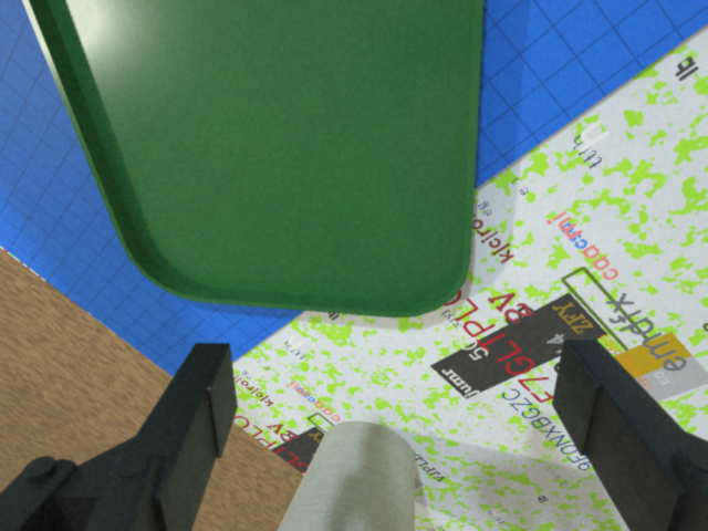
Please compare the tray near 280,144 and point 706,417 and say which is nearer to the camera.
The tray near 280,144.

depth check: point 143,336 vs point 388,231, which is farther
Point 143,336.

Report the depth value at point 32,401.
About 221.2 cm.

Please estimate how far the tray near 280,144 lies from point 32,401.
About 250.9 cm.

Does the gap between the lens and point 633,27 exceed 40 cm?
No.

